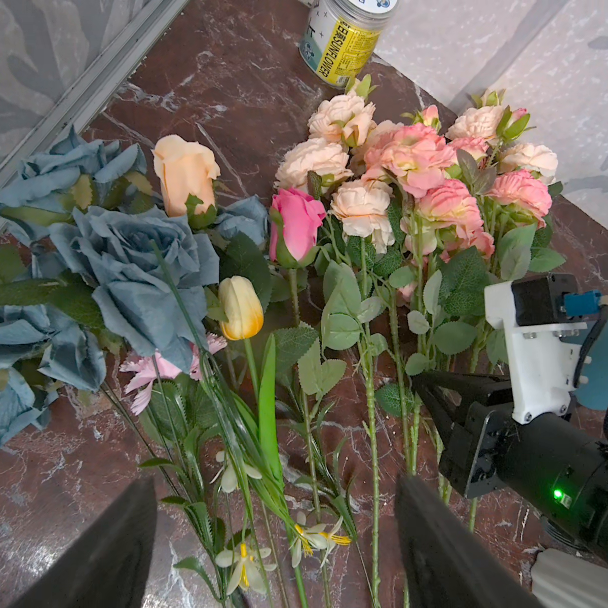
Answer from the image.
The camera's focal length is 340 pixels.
Operator: How far does the TCP still need to travel forward to reach the level of the yellow tulip stem @ (250, 353)?
A) 15.3 cm
B) 7.0 cm
Robot: A) 15.3 cm
Operator: Tell me the sideways offset of the yellow tulip stem @ (250, 353) relative to the end effector.
A) 2.0 cm to the left
B) 2.0 cm to the right
Robot: A) 2.0 cm to the left
